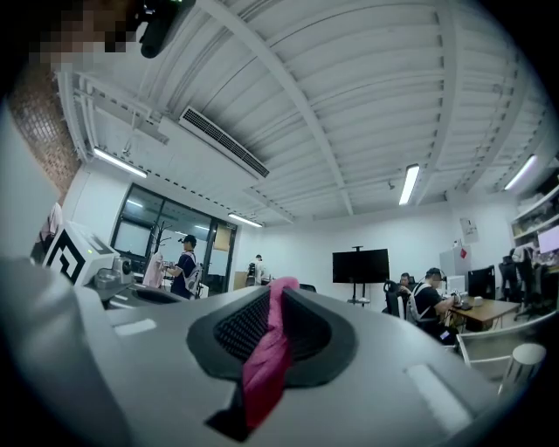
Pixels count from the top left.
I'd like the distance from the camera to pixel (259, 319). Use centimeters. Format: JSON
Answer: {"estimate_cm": 8.2}
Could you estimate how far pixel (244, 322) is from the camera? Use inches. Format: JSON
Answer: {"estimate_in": 2.6}
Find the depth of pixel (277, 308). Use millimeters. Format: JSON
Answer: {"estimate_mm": 99}
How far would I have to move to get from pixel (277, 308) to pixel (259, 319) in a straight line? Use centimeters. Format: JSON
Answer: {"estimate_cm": 2.1}
